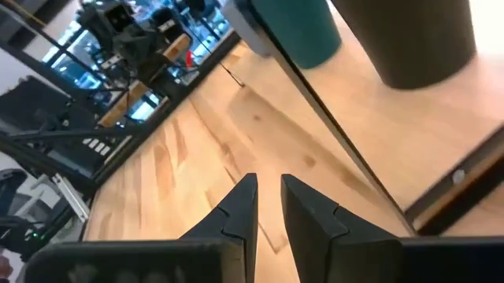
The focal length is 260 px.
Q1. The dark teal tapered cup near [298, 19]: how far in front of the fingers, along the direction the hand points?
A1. 6.6 inches.

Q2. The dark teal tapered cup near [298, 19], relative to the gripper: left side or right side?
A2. Right.

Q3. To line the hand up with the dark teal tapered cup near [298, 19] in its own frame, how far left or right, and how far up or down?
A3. 1.3 inches to the right; 3.1 inches up.

